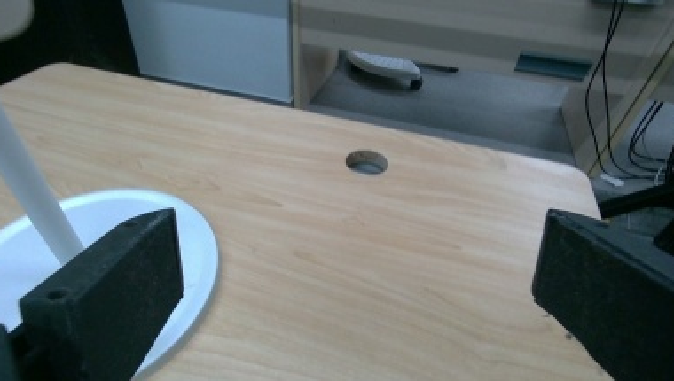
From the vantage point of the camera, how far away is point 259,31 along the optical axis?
148.5 cm

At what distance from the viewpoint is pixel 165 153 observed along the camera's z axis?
44.5 cm

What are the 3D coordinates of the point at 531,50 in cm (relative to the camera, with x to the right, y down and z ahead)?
(63.2, -45.7, 128.1)

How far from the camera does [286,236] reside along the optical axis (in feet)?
1.165

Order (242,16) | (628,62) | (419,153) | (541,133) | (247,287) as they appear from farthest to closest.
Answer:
1. (541,133)
2. (242,16)
3. (628,62)
4. (419,153)
5. (247,287)

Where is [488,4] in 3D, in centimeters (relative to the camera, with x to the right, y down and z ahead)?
(47.8, -58.8, 123.8)

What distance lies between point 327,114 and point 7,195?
1426 millimetres

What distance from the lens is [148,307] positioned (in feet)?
0.251

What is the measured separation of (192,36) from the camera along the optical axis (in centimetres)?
158.0

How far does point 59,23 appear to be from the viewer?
132.4cm

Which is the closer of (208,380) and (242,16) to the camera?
(208,380)

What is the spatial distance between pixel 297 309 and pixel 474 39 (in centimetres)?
127.5

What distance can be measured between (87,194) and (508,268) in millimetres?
399

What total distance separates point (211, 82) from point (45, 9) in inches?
24.46

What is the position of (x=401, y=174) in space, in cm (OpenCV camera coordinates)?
(7.2, -1.8, 43.8)

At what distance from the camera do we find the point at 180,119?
504mm

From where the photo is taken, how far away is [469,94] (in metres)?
1.937

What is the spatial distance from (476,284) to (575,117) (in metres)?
1.653

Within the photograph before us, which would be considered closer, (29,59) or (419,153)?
(419,153)

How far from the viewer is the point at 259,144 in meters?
0.468

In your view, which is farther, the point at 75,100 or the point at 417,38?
the point at 417,38

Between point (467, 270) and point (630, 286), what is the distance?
0.916 feet

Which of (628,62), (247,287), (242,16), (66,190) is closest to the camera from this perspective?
(247,287)
